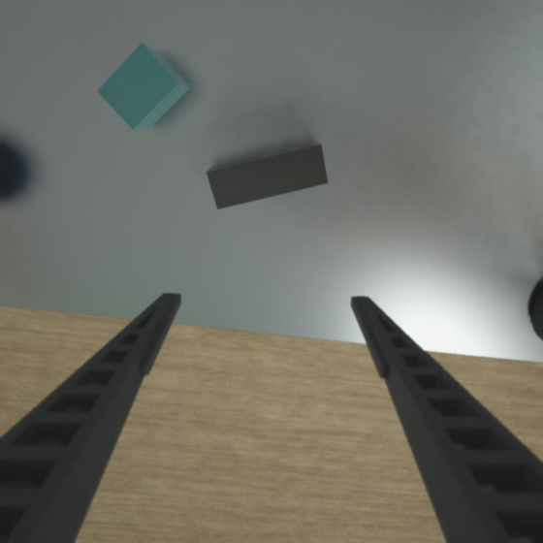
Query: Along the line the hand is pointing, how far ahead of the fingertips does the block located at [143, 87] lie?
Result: 164 millimetres
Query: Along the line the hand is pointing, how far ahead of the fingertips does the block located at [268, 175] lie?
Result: 183 millimetres
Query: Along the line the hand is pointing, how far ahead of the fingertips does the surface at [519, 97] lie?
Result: 216 millimetres
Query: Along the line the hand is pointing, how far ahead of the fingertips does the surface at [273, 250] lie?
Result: 213 millimetres
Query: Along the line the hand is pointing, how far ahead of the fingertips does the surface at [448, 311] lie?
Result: 216 millimetres
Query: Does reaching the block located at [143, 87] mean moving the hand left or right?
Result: left
